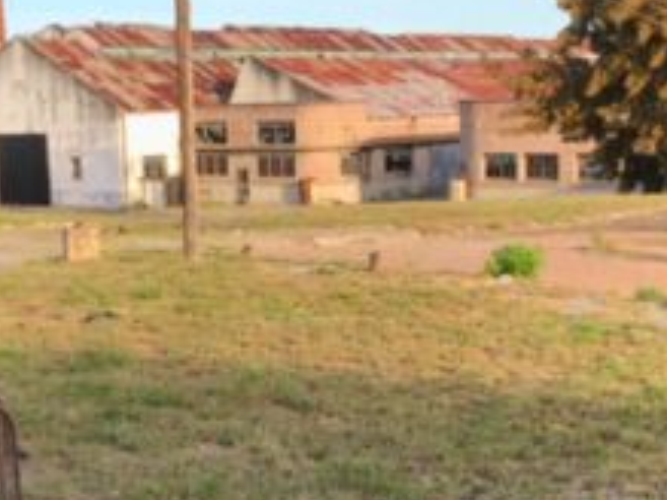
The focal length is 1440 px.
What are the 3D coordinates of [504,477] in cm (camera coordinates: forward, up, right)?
(672, -106, 80)

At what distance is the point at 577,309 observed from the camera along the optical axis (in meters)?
12.9

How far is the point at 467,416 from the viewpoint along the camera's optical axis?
8195mm

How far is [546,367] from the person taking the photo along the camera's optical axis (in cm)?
974

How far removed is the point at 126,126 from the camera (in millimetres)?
33132

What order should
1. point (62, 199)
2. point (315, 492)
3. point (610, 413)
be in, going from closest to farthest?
point (315, 492) → point (610, 413) → point (62, 199)

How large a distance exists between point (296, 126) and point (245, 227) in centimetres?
973

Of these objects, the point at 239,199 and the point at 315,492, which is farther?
the point at 239,199

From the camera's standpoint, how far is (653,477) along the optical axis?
6.67 metres

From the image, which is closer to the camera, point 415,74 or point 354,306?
point 354,306

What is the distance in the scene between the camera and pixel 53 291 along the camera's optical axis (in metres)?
14.7

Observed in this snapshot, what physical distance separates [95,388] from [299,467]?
8.50 feet

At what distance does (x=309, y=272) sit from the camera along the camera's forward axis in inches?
634

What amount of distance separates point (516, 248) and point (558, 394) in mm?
7474

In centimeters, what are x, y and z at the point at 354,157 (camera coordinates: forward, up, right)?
(3543, 223, 51)

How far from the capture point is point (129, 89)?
113 ft

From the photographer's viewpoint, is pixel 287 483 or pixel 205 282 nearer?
pixel 287 483

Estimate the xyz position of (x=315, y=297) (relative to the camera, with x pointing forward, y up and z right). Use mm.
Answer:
(13768, -454, -176)

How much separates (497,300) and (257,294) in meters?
2.36

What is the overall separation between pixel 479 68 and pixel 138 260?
25.1 m

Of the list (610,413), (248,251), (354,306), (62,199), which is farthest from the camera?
(62,199)

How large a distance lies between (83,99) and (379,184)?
7.53m

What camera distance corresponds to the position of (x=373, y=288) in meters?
14.3
